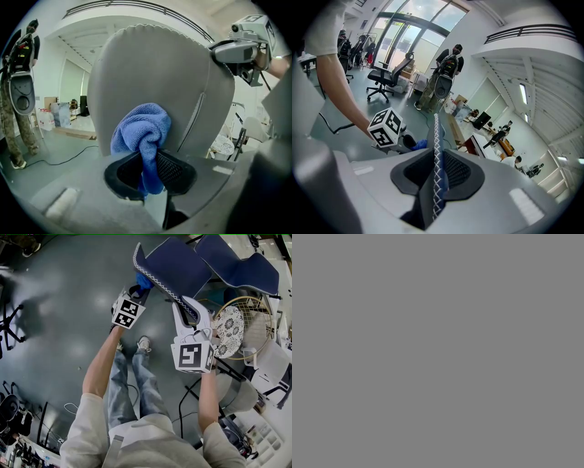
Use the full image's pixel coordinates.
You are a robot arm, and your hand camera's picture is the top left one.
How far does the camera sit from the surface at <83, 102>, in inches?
104.4 inches
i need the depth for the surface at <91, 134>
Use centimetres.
130.7 centimetres
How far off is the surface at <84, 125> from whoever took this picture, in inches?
77.4 inches
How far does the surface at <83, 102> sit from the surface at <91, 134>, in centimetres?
251.1 centimetres
